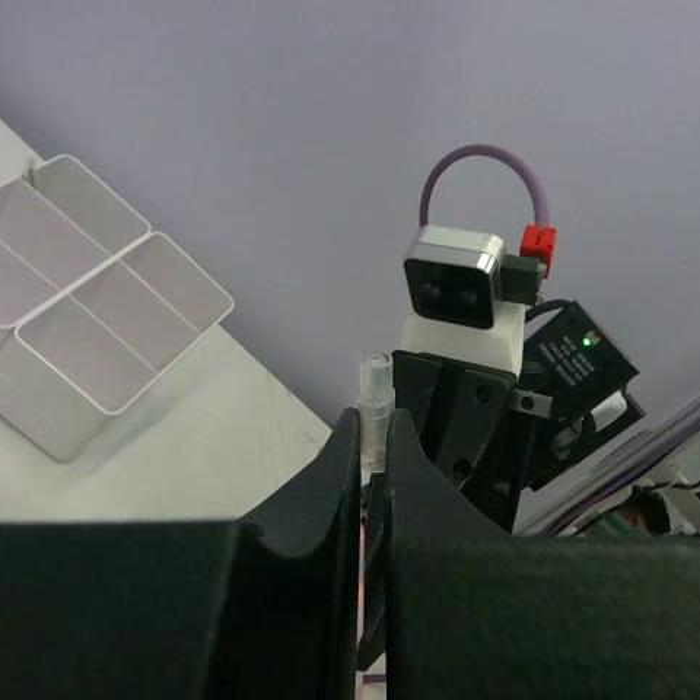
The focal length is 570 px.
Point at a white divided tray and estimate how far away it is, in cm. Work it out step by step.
Location: (85, 356)
Edge pixels: (13, 423), (188, 258)
Size in the image = √((188 − 13)² + (423 − 258)²) = 241 px
Actual size ≈ 19.5 cm
Distance = focal length × actual size ÷ size in the image = 570 × 19.5 ÷ 241 = 46.1 cm
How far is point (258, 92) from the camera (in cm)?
68.6
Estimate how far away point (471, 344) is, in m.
0.269
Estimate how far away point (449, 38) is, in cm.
64.2
